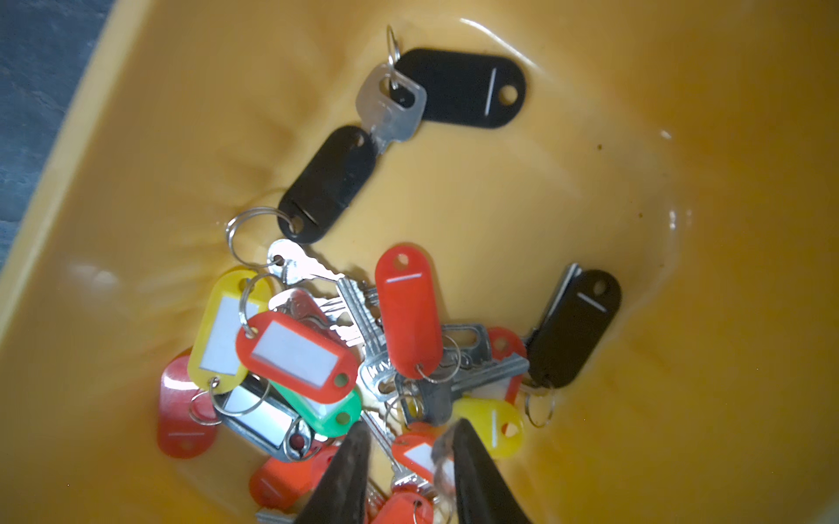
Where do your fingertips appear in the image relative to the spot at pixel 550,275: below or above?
below
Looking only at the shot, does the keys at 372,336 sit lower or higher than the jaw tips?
higher
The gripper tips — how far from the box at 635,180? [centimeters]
about 11.4 centimeters
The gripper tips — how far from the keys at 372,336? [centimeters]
about 3.7 centimeters
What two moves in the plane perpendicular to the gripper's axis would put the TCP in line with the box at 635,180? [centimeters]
right by 8.2 centimeters and up by 6.4 centimeters
